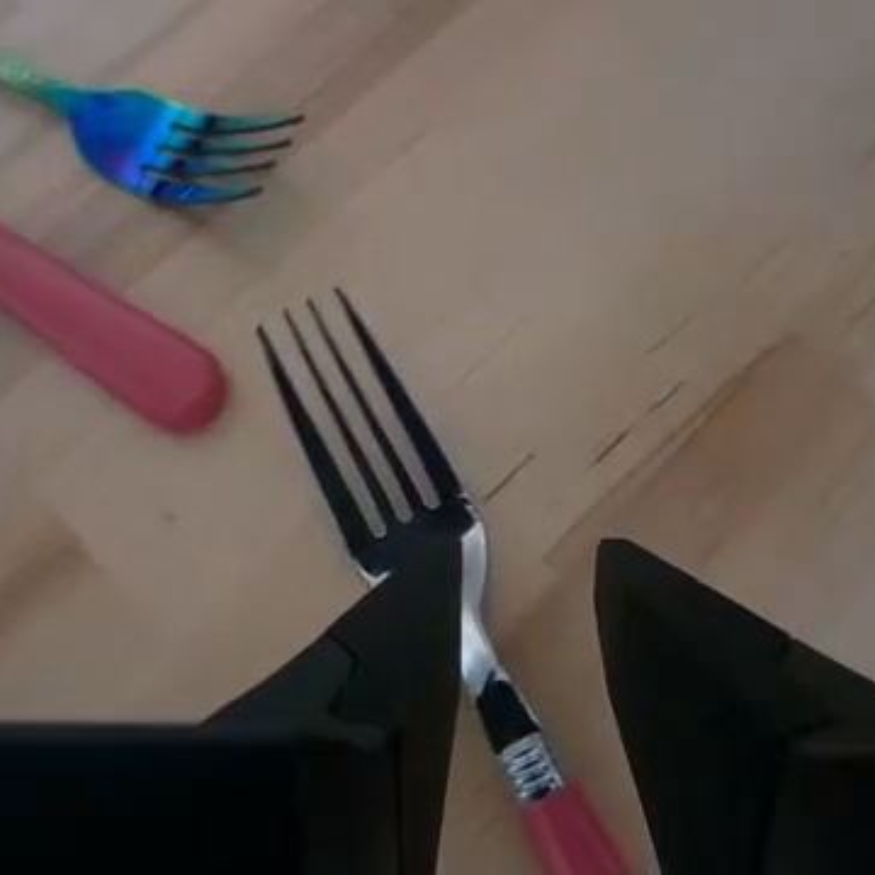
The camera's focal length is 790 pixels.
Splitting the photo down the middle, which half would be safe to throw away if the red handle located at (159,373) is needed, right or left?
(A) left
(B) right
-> B
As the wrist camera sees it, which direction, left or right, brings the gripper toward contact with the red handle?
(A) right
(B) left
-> B
